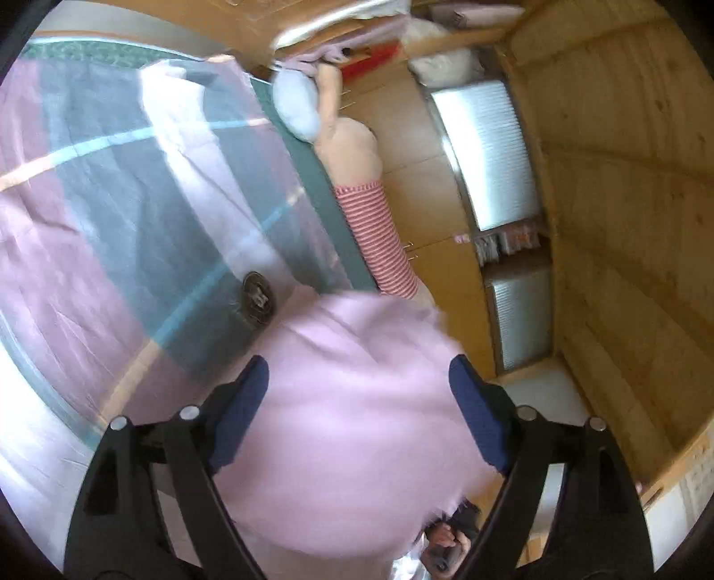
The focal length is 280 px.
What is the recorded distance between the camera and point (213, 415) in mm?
72

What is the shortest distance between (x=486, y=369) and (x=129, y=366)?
180.4 cm

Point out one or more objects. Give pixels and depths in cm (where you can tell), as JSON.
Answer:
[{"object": "striped bedcover", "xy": [134, 201], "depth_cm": 19.8}, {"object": "blurred pink garment", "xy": [357, 424]}]

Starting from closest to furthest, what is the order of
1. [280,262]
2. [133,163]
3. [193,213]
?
[133,163] → [193,213] → [280,262]

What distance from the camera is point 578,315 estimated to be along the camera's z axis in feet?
3.433

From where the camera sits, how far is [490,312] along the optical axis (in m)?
1.390

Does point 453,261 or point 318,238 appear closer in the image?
point 318,238

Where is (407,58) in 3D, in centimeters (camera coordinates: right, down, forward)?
(21.3, -95.5, 83.8)

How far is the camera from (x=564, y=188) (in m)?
0.856

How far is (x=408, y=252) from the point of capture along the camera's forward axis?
1268 mm

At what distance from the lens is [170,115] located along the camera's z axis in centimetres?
24.9

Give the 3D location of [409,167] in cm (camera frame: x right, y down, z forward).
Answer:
(22.9, -51.3, 109.1)

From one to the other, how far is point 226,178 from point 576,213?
1.204m

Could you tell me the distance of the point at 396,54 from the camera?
2.657ft

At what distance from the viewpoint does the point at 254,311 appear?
355mm

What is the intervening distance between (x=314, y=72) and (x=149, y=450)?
91.9 centimetres

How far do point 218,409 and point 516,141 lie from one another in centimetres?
144.2
